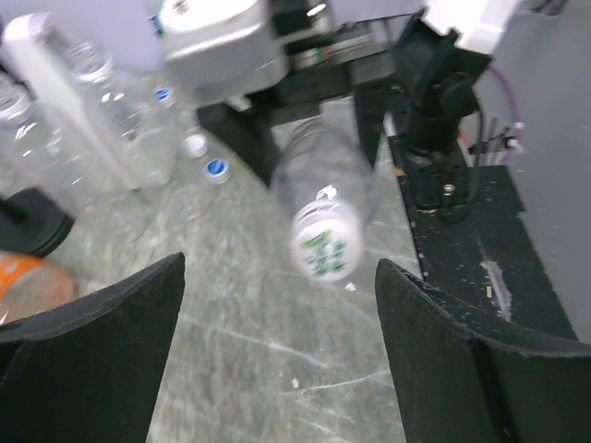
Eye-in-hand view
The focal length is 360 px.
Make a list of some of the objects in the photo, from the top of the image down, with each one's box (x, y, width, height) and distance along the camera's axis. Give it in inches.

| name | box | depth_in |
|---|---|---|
| clear plastic bottle | [69, 43, 112, 145] | 12.4 |
| blue and white bottle cap | [153, 83, 22, 25] | 21.9 |
| clear plastic bottle | [271, 118, 107, 163] | 7.1 |
| blue and white bottle cap | [204, 159, 26, 26] | 17.9 |
| black round base | [0, 188, 74, 69] | 17.2 |
| clear plastic bottle | [0, 251, 78, 74] | 13.4 |

